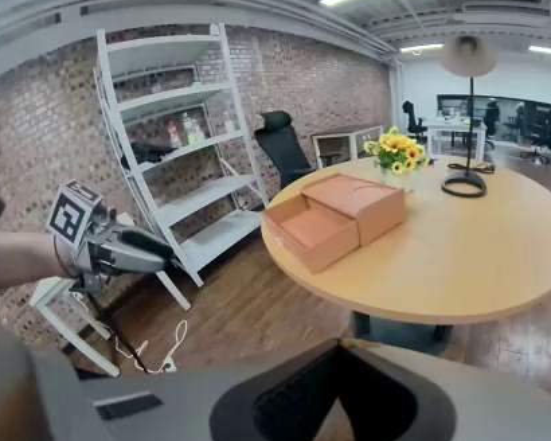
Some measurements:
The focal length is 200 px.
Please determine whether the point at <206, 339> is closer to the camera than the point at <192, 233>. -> Yes
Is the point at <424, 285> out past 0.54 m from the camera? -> No
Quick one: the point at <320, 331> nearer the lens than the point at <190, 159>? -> Yes
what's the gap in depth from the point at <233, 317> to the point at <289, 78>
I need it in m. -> 1.4 m farther.
